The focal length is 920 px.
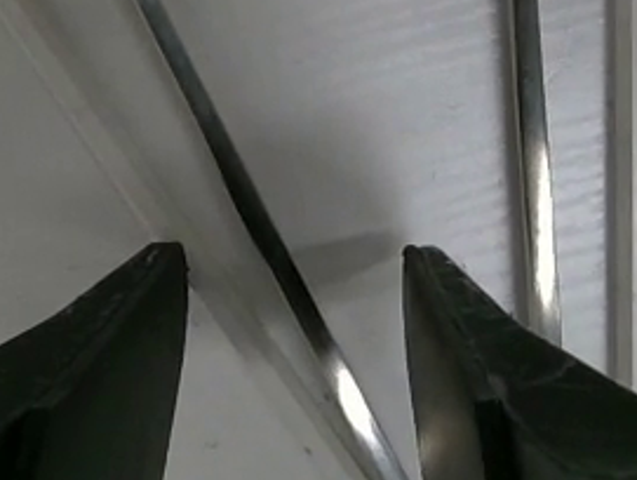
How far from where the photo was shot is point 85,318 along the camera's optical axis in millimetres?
110

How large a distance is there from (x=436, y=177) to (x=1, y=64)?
7.3cm

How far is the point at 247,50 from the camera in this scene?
144mm

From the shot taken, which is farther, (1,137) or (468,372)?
(1,137)

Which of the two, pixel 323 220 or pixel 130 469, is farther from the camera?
pixel 323 220

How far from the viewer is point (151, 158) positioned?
0.151 meters

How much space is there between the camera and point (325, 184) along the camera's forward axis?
0.506 ft

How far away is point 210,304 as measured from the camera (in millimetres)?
162

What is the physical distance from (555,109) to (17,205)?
0.297ft

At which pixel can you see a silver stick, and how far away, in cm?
[153, 10], 14.0 cm

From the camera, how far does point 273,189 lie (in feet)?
0.506

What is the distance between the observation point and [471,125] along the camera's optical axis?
0.151m

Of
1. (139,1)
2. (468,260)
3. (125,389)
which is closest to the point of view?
(125,389)

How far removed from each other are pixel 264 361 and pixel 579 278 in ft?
0.191

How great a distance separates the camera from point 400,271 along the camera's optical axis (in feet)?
0.531

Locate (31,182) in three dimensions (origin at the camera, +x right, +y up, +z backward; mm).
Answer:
(-47, 10, -151)

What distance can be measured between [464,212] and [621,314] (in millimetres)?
36

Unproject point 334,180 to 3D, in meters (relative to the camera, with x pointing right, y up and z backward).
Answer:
(0.003, 0.010, -0.154)
